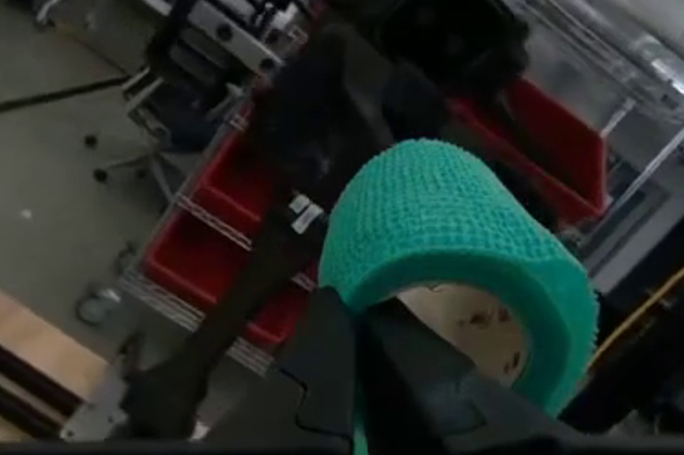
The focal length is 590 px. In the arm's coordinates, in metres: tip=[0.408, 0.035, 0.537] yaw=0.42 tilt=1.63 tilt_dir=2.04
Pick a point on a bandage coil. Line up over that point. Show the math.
Bandage coil: at (459, 249)
Spot straight below the gripper: (352, 320)
Gap right in the image ≈ 0.005 m
Gap up in the image ≈ -0.006 m (measured in the arm's xy plane; from this camera angle, the point appears above the landing spot)
Image right, in the arm's axes = (cos(yaw), sin(yaw)) = (cos(0.42), sin(0.42)) = (0.913, 0.408)
Image up, in the arm's axes = (-sin(yaw), cos(yaw)) = (-0.408, 0.913)
Move = gap right · image right + gap up · image up = 0.005 · (0.913, 0.408) + (-0.006) · (-0.408, 0.913) = (0.007, -0.003) m
New position = tip + move = (0.408, 0.035) + (0.007, -0.003) = (0.415, 0.032) m
Distance to move = √(0.007² + (-0.003)²) = 0.008 m
Lined up already (within 0.02 m)? 0.008 < 0.02, so yes
